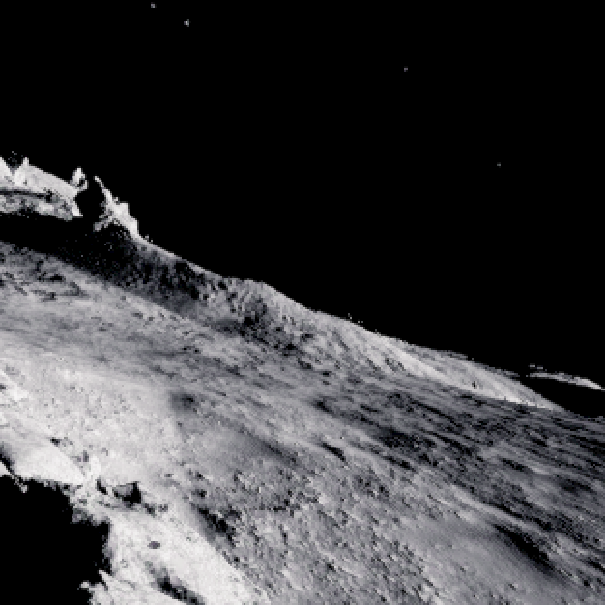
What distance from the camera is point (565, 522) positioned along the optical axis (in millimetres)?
7302

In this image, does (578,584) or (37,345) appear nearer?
(578,584)

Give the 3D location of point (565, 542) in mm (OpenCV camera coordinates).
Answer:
(2628, 2484, 6577)

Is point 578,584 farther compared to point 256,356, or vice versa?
point 256,356

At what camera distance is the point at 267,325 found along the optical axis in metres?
27.6

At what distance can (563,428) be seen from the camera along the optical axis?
16751mm

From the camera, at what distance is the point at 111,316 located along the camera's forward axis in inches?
758

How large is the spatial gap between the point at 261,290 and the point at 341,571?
29581 millimetres

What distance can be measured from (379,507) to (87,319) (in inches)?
498

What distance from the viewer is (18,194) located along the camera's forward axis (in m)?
46.9

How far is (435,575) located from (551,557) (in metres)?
1.68

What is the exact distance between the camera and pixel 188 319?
81.6 ft

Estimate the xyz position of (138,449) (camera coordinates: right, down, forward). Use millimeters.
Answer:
(-1439, 1290, 5138)

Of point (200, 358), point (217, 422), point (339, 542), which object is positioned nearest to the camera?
point (339, 542)

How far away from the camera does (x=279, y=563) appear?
4083mm

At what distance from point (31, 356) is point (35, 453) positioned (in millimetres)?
3933

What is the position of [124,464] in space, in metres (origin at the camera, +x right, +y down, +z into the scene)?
(-1.41, 1.29, 4.62)

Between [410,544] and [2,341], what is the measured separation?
5.47 metres

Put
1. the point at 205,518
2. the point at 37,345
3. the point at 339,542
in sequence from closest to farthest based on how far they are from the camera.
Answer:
the point at 205,518
the point at 339,542
the point at 37,345

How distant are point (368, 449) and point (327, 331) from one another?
22.7 metres

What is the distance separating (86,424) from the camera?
505 cm

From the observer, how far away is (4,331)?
9.25m

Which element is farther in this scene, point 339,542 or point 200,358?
point 200,358
